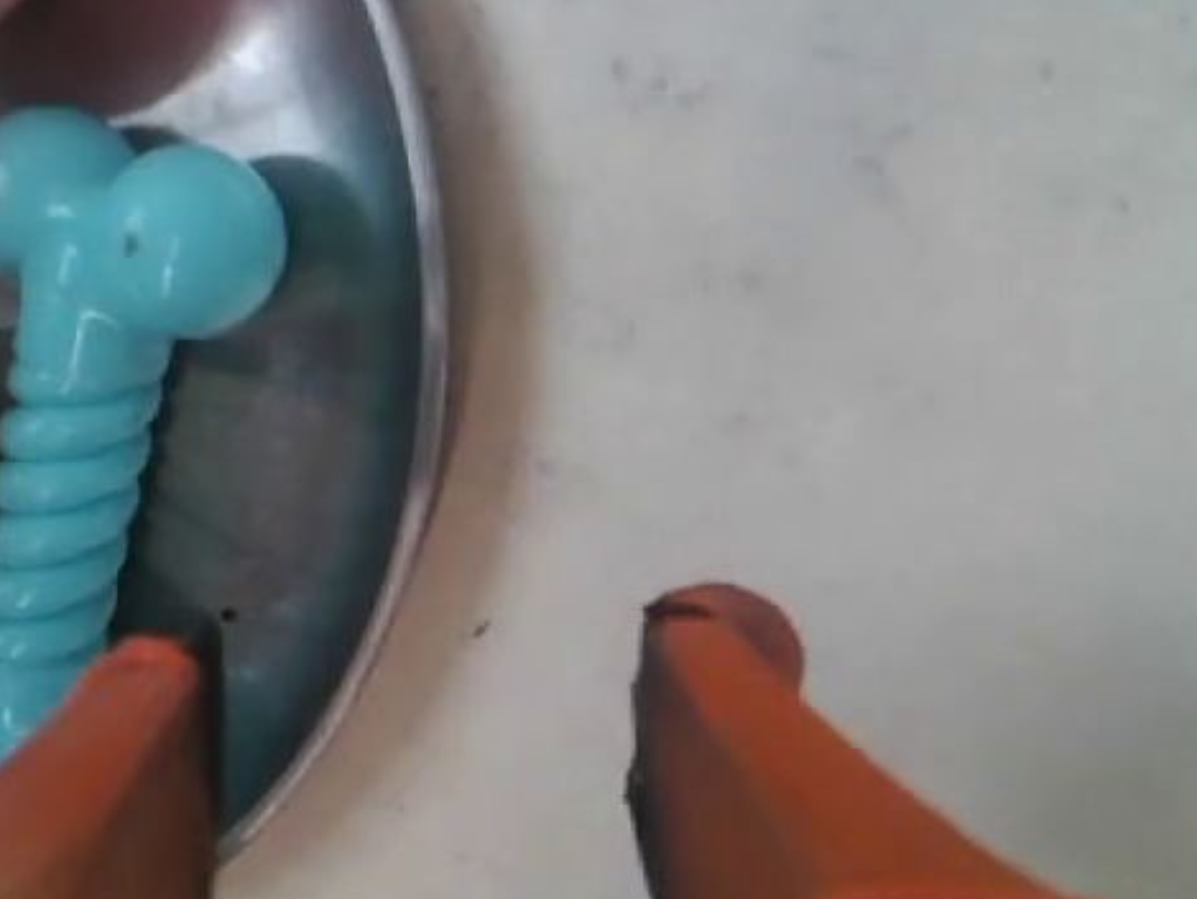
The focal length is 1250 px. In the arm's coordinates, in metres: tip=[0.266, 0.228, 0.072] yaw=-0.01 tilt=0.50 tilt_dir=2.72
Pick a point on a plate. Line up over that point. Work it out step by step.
Plate: pixel (208, 6)
Going straight down, the gripper lands at: (666, 511)
Error right in the picture ≈ -0.081 m
Error up in the picture ≈ 0.076 m
Picture right, in the arm's axes = (cos(yaw), sin(yaw)) = (cos(-0.01), sin(-0.01)) = (1.000, -0.010)
Picture up, in the arm's axes = (-sin(yaw), cos(yaw)) = (0.010, 1.000)
Move = error right × picture right + error up × picture up = -0.081 × (1.000, -0.010) + 0.076 × (0.010, 1.000) = (-0.080, 0.077) m
Target = tip + move = (0.266, 0.228) + (-0.080, 0.077) = (0.186, 0.305) m
Distance to move = √((-0.080)² + 0.077²) = 0.111 m
Already lined up (within 0.02 m)? 0.111 ≥ 0.02, so no
